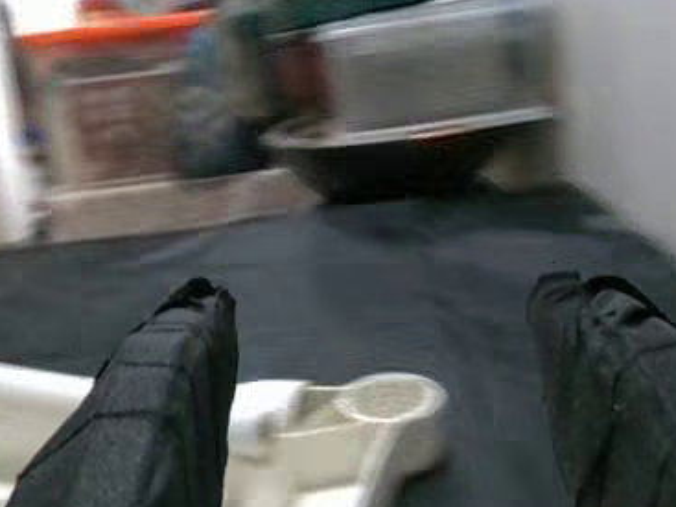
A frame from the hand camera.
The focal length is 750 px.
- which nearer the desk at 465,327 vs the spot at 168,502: The spot at 168,502
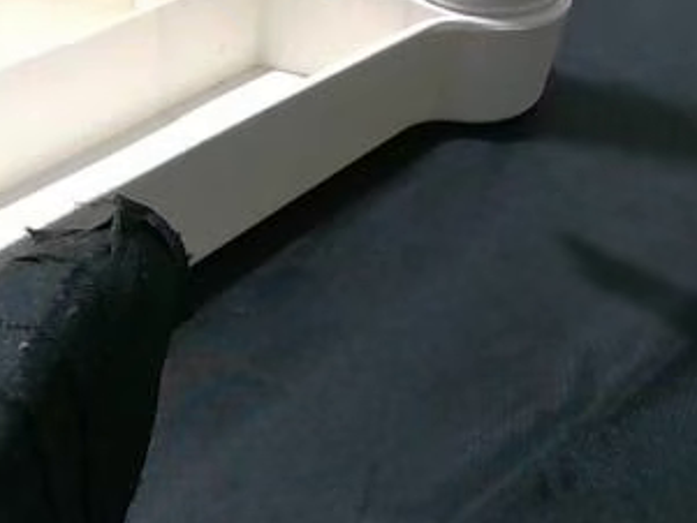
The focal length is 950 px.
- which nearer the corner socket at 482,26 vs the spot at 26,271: The spot at 26,271
